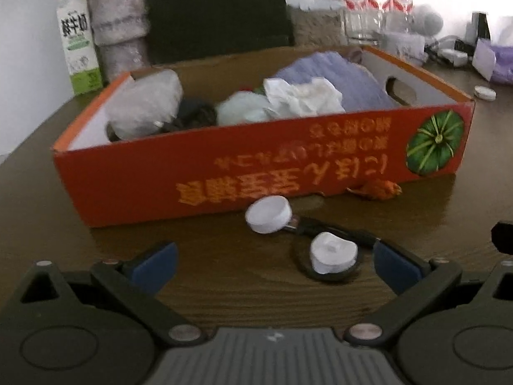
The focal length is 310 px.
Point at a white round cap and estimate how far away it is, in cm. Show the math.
Position in the image: (268, 215)
Opposite edges: (248, 225), (289, 204)
Span in the image = √((289 - 248)² + (225 - 204)²) = 46 px
Actual span ≈ 3.1 cm
Depth = focal length × actual span / span in the image = 310 × 3.1 / 46 = 20.9 cm
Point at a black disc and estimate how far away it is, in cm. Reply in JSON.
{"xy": [305, 262], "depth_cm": 18.5}
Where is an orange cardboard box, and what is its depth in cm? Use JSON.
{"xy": [237, 171], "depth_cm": 20.6}
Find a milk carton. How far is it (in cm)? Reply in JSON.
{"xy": [79, 46], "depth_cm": 52.7}
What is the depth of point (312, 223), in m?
0.210
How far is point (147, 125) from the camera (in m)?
0.282
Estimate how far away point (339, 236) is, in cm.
20.1
